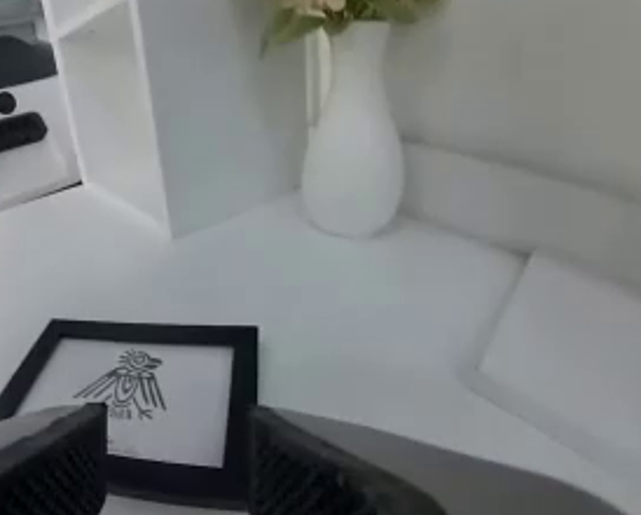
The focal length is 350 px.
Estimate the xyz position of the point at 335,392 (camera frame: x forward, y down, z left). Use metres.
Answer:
(0.213, 0.079, -0.012)

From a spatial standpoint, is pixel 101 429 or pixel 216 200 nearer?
pixel 101 429

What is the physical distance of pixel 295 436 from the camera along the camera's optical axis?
9.2 cm

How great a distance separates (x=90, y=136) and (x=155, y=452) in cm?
49.3

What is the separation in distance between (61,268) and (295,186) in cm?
31.8

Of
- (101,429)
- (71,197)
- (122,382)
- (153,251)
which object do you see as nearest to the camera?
(101,429)

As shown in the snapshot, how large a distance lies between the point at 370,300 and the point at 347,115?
0.16 metres

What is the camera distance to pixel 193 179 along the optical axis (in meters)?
0.34

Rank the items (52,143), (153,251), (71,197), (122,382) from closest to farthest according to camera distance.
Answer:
(122,382), (153,251), (71,197), (52,143)

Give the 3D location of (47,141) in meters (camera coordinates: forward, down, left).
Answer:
(0.649, -0.286, 0.637)

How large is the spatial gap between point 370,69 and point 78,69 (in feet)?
1.36

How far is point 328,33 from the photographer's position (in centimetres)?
27.4

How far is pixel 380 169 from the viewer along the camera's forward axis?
0.34 meters

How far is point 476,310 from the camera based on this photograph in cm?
29.0

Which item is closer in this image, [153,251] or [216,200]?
[153,251]

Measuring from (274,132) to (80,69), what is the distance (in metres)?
0.32

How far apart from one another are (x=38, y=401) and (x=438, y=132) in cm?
42.5

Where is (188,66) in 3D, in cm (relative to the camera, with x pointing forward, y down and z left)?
(28.9, -18.1, 11.3)

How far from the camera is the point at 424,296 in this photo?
0.30 m

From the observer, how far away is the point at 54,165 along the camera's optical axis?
0.68 metres

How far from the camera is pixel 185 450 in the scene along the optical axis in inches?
6.47

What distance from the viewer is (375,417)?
0.20m

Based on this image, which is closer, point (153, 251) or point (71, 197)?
point (153, 251)
